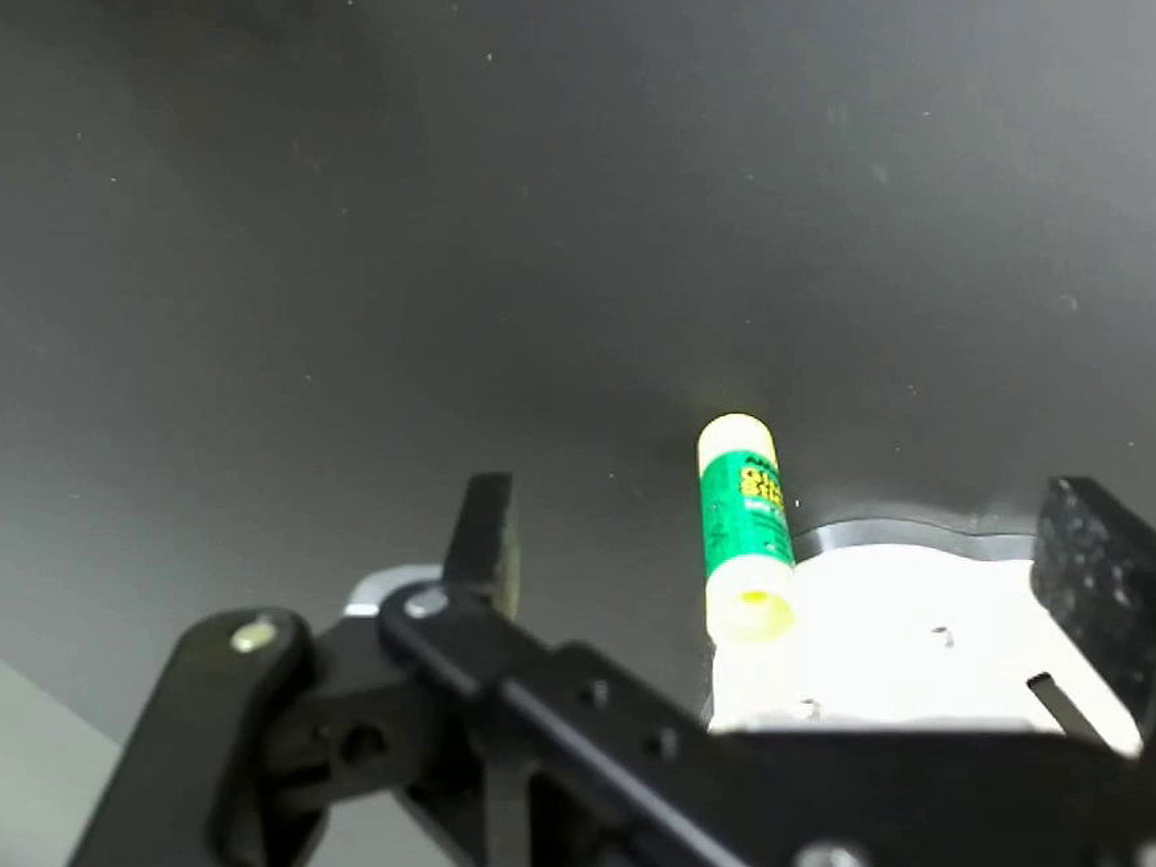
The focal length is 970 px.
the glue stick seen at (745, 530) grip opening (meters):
0.028
